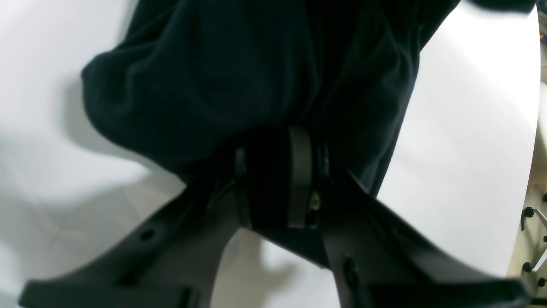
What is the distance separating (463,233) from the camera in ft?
0.59

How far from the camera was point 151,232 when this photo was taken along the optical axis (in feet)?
0.20

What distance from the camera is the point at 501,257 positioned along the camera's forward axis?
0.641 feet
